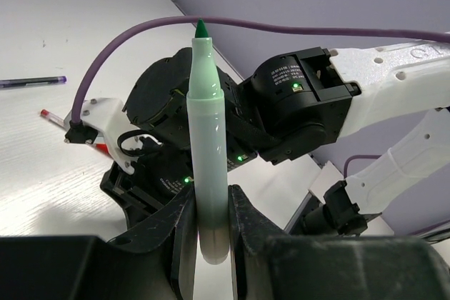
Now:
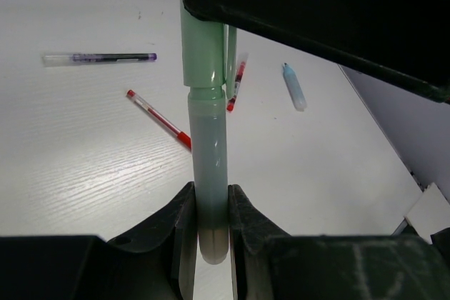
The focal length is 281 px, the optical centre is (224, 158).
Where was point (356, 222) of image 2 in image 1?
[268, 199]
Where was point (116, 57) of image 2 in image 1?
[24, 82]
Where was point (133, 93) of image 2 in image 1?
[46, 112]
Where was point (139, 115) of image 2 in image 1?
[55, 131]
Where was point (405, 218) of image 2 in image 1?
[309, 190]
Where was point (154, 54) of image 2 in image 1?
[64, 77]
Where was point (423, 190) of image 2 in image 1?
[322, 167]
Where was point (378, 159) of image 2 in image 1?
hidden
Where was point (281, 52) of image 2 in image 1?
hidden
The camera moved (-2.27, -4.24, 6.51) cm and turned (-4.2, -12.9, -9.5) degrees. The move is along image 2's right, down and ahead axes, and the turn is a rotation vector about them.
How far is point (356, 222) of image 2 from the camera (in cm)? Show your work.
Same point in image 1: (268, 199)
Lens distortion: small
Without the rotation = (268, 199) rotated by (4.2, 12.9, 9.5) degrees = (329, 192)
Disparity in y = 192 − 222 = -30 px
Pixels from centre = 192 − 158 = 34 px
Depth = (focal length × move down − pixels from centre × move ahead) / disparity = (281 × (-4.24) − 34 × 6.51) / (-30) = (-1191.44 − 221.34) / (-30) = -1412.78 / (-30) = 47.1 cm
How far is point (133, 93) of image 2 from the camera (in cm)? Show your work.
Same point in image 1: (46, 112)
Lens distortion: small
Without the rotation = (46, 112) rotated by (4.2, 12.9, 9.5) degrees = (133, 75)
Disparity in y = 75 − 93 = -18 px
Pixels from centre = 75 − 158 = -83 px
Depth = (focal length × move down − pixels from centre × move ahead) / disparity = (281 × (-4.24) − (-83) × 6.51) / (-18) = (-1191.44 − (-540.33)) / (-18) = -651.11 / (-18) = 36.2 cm
